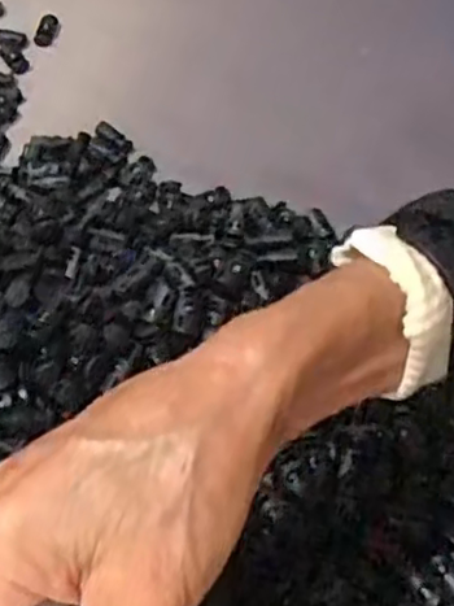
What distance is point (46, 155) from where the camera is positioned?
1.584 ft

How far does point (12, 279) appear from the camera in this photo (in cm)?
40.5

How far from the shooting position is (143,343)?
387mm

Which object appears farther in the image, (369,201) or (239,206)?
(369,201)

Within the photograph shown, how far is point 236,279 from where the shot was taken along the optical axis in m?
0.42

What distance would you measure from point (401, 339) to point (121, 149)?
0.947 ft

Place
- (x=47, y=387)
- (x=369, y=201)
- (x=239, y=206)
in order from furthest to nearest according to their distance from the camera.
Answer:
(x=369, y=201), (x=239, y=206), (x=47, y=387)

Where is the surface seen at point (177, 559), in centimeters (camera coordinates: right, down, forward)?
(-1.3, 6.0, 20.9)

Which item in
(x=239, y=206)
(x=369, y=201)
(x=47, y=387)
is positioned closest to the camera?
(x=47, y=387)

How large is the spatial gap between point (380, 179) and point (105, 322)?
0.26 m

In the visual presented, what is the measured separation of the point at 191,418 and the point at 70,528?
4.0 centimetres

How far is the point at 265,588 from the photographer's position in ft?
1.18

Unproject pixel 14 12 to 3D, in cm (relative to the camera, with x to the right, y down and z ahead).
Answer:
(-16.5, -22.5, 58.4)

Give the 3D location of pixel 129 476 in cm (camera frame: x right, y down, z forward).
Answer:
(-2.5, 4.2, 21.4)

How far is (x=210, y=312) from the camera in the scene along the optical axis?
15.85 inches

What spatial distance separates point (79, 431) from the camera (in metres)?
0.22

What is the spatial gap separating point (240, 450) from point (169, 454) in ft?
0.06

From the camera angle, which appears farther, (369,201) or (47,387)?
(369,201)

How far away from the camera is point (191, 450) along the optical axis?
0.22m

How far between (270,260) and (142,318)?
0.08 metres

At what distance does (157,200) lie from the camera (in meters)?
0.47

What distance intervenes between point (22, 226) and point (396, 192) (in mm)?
272
